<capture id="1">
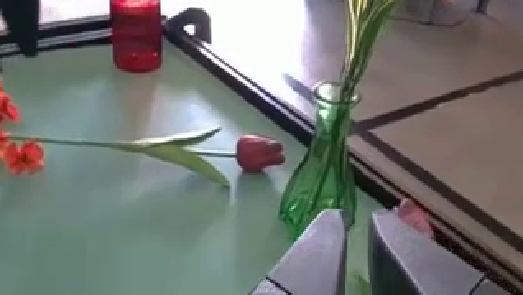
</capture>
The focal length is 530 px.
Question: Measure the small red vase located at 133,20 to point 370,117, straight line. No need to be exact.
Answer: Looks like 6 ft.

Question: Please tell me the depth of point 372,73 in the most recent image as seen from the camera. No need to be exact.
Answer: 9 ft from the camera.

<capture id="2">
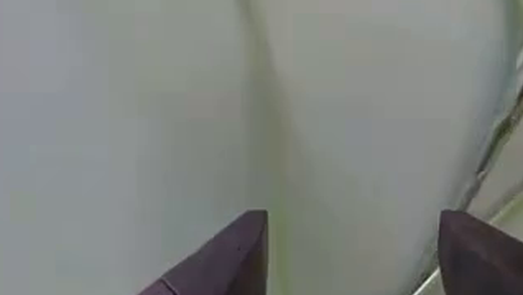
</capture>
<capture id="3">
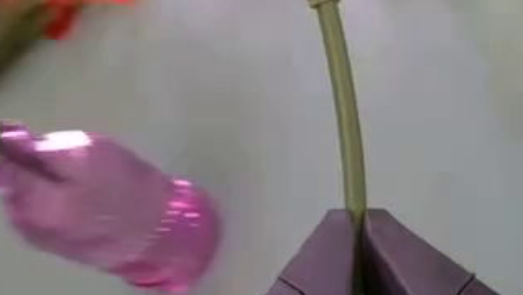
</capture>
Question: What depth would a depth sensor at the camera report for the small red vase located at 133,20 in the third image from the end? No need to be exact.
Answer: 2 ft.

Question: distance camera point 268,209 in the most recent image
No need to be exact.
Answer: Point 268,209 in the most recent image sits about 1 ft away.

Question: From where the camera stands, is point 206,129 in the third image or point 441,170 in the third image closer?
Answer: Closer: point 441,170 in the third image

